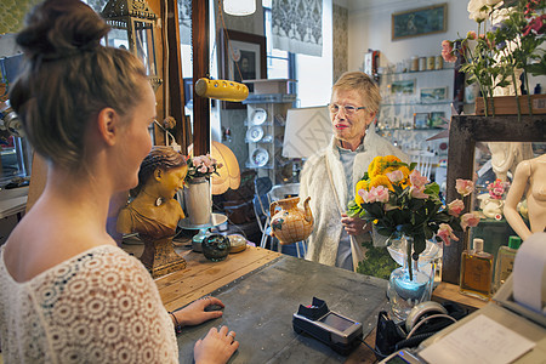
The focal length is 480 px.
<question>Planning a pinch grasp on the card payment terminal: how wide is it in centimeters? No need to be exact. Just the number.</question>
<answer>8</answer>
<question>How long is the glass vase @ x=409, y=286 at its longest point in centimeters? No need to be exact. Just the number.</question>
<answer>22</answer>
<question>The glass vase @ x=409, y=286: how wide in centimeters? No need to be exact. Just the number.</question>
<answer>11</answer>
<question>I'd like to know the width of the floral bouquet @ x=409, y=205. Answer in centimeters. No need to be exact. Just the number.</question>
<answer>31</answer>
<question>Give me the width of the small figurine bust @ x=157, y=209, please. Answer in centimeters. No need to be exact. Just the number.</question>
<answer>19</answer>
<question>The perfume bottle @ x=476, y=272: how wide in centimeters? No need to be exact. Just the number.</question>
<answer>8</answer>
